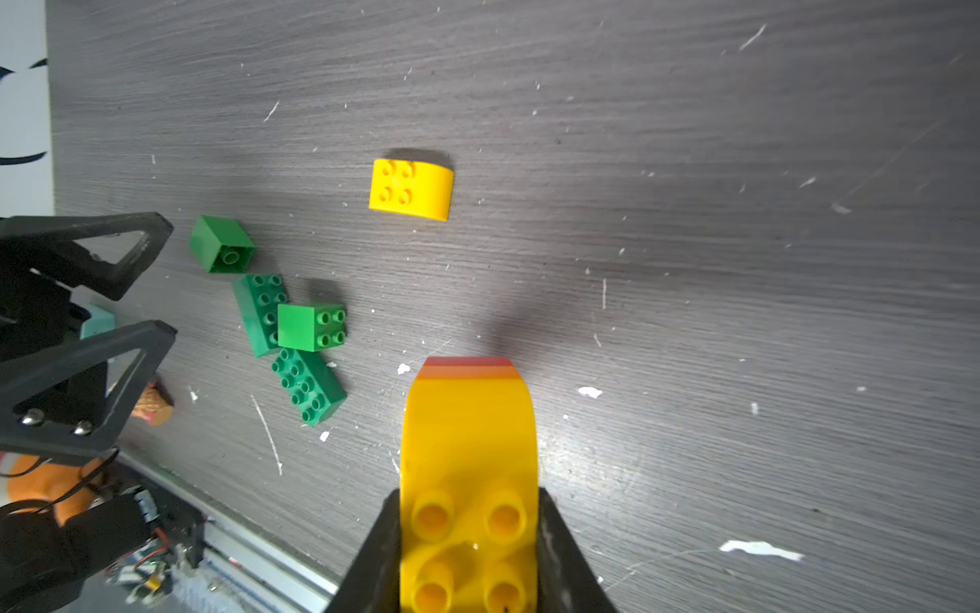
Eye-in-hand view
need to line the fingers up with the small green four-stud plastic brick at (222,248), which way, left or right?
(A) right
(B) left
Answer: B
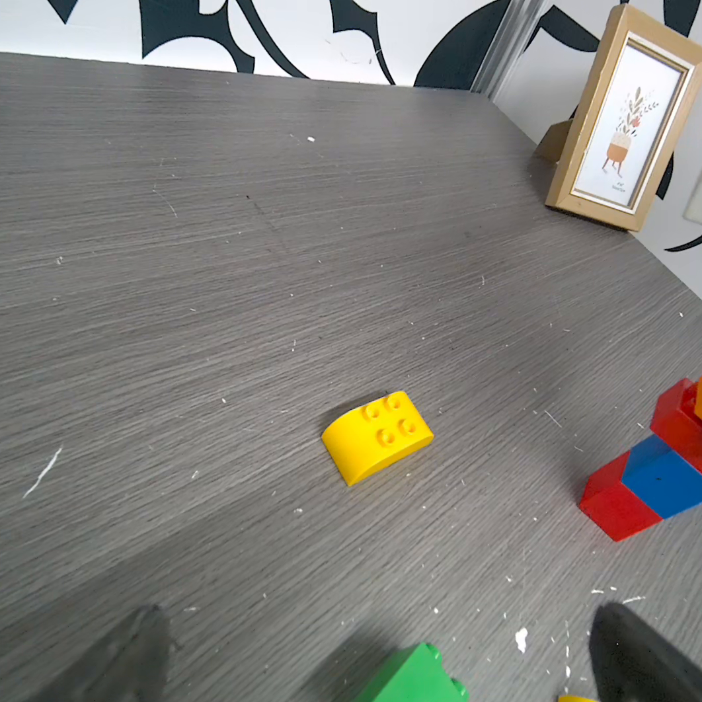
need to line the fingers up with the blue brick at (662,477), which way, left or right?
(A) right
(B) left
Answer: A
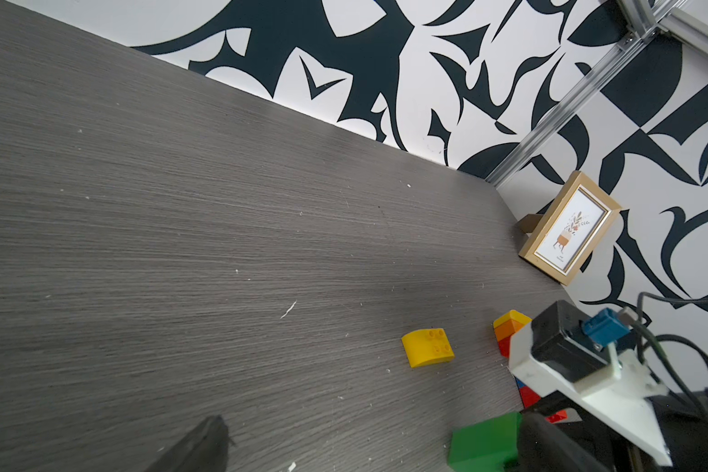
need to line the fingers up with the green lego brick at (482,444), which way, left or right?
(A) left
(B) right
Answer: B
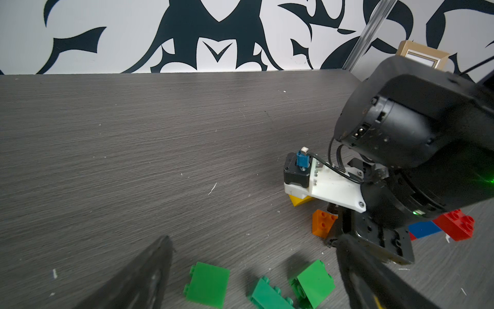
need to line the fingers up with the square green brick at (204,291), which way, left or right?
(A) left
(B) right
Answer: A
